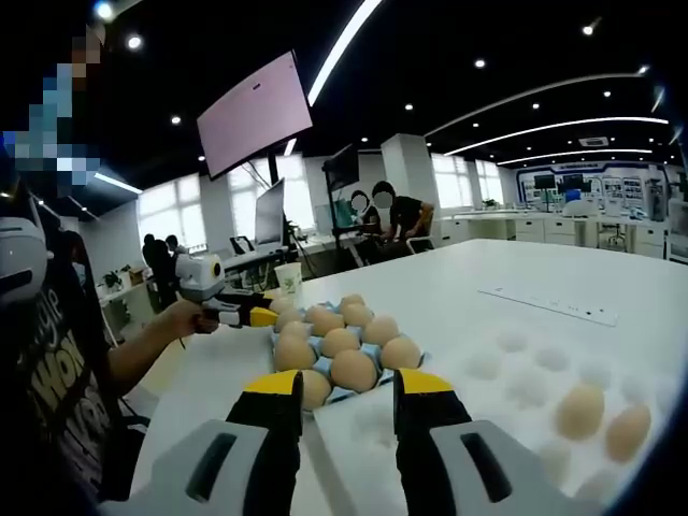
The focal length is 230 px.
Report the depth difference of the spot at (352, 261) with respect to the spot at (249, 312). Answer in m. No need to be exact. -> 2.0 m farther.
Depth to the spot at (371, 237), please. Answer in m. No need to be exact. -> I'd say 2.3 m.
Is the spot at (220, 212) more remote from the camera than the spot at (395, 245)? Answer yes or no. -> yes
